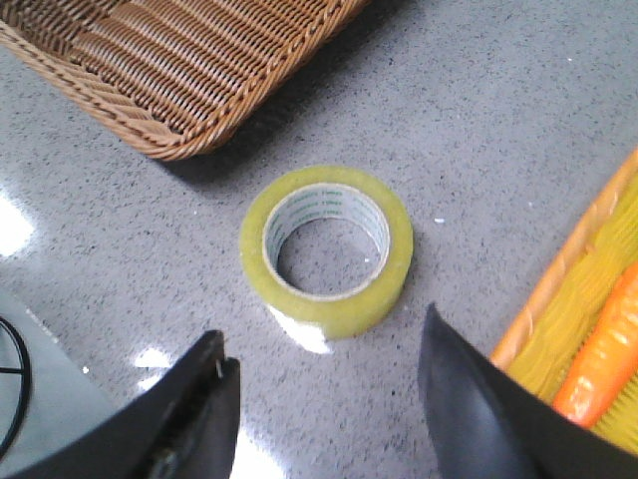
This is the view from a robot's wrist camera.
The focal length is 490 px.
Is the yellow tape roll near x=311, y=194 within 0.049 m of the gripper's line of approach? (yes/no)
yes

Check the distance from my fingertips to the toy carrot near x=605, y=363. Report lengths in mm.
235

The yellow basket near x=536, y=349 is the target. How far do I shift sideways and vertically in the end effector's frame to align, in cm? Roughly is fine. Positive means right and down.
[12, 9]

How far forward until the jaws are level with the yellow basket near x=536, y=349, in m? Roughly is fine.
0.13

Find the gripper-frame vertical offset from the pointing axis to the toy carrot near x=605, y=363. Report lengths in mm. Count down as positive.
100

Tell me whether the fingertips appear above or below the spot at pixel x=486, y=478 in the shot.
above

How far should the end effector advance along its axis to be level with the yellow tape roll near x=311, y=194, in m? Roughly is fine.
0.22

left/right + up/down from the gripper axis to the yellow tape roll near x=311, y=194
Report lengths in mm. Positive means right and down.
[-8, 25]

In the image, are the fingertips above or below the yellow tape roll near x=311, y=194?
below

